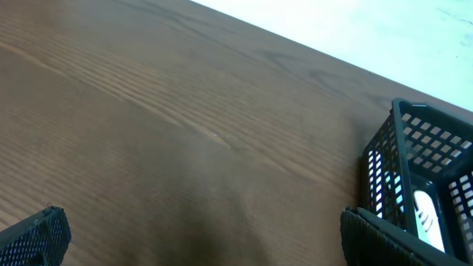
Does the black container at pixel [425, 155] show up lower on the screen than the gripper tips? No.
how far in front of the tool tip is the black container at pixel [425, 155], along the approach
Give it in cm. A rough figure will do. The black container at pixel [425, 155]: 24 cm.
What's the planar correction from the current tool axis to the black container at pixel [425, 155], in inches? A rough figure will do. It's 11 in right and 5 in down in the gripper's frame.
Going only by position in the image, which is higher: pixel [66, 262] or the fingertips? The fingertips are higher in the image.
